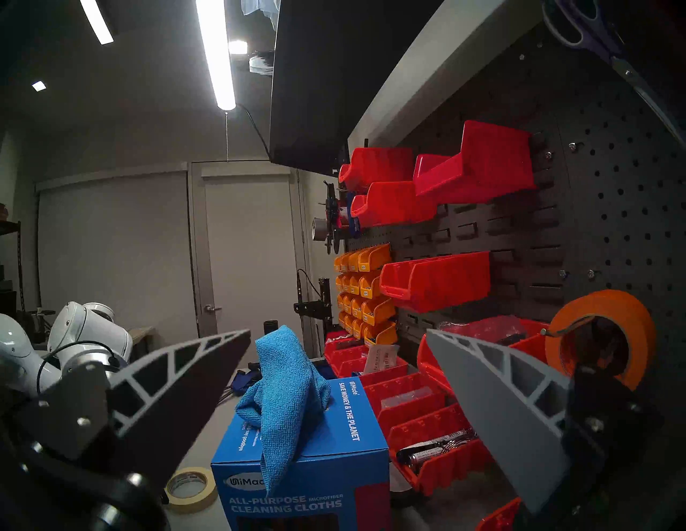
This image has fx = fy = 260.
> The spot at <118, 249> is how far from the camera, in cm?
224.1 centimeters
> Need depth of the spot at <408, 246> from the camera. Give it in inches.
25.8 inches
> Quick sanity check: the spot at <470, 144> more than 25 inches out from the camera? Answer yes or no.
no
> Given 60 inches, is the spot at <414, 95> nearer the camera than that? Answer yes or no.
yes
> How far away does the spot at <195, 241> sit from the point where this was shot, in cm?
242.5 centimeters
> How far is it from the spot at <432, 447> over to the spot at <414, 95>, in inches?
35.0 inches
